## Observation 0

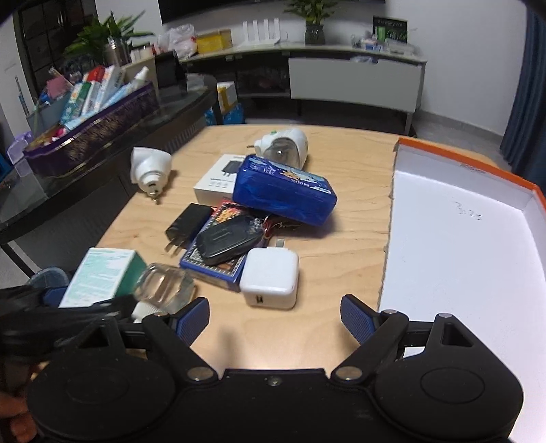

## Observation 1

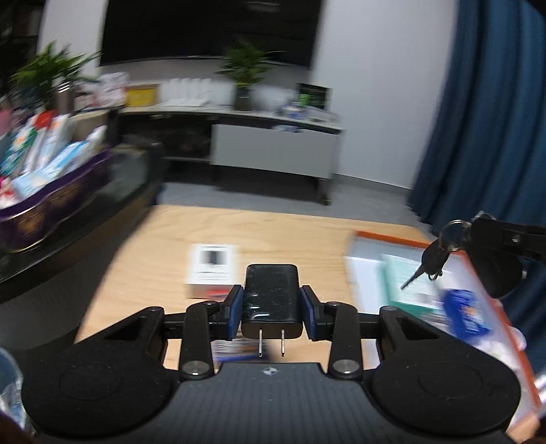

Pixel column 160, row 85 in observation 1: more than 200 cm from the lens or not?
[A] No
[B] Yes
[A]
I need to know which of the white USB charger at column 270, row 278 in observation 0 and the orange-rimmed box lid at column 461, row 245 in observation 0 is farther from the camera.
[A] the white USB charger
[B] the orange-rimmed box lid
[B]
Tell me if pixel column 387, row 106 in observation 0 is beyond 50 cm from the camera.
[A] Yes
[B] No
[A]
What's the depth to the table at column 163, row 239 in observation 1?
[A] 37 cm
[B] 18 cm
[A]
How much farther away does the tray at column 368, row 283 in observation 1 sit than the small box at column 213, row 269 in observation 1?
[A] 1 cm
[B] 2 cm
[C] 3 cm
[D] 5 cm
[D]
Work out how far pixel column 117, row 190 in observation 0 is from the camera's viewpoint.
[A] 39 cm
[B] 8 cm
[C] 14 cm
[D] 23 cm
[A]
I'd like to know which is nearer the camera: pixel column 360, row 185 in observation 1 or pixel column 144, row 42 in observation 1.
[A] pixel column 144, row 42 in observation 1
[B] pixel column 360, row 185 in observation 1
[A]
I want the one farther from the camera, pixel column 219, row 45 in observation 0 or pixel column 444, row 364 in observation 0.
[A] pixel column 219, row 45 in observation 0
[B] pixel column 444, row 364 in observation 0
[A]
